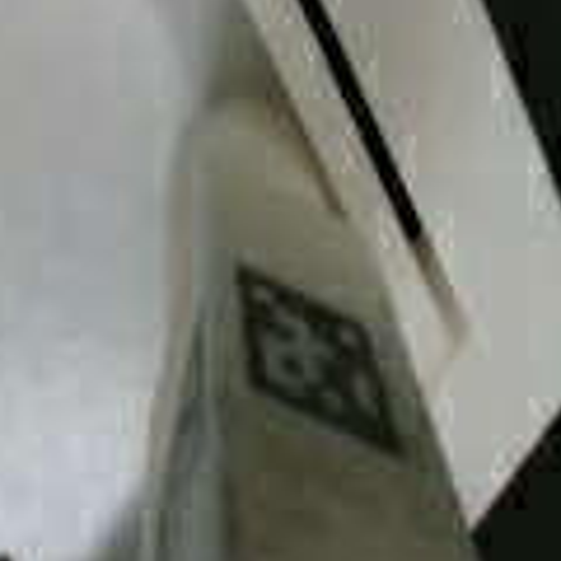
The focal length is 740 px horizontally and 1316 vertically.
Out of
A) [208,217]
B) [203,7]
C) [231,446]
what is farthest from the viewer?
[203,7]

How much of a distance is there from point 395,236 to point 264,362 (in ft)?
0.158

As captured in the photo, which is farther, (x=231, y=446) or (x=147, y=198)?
(x=147, y=198)

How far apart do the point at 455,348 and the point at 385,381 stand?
0.130ft

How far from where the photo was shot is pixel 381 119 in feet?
0.401

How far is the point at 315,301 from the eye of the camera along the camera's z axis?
10.4 cm

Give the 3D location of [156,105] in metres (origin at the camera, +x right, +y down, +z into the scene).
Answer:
(-0.025, -0.020, 0.146)

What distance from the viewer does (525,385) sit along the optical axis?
0.137 meters

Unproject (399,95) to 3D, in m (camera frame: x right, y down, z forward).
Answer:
(0.020, -0.017, 0.122)

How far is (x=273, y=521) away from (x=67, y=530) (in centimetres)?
10.8

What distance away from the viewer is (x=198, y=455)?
0.264ft

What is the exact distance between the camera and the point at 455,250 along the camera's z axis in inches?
5.09

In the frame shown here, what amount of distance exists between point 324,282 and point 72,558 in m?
0.085

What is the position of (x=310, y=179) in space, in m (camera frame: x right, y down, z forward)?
(0.005, -0.010, 0.132)

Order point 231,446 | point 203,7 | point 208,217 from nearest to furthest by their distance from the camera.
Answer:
point 231,446 < point 208,217 < point 203,7

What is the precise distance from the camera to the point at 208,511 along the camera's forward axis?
72 millimetres

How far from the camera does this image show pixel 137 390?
16.0cm

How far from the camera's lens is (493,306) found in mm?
133

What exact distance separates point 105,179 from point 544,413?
8.9cm

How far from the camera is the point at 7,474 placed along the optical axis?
0.524 feet

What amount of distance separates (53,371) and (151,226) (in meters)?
0.028

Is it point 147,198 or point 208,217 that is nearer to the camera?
point 208,217

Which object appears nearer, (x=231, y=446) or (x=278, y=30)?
(x=231, y=446)
